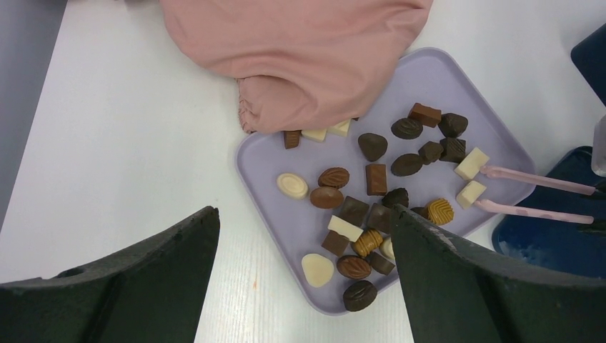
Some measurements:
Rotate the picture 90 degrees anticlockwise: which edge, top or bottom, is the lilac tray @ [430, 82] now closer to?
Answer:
Top
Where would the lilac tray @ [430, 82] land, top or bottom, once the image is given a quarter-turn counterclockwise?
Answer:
Top
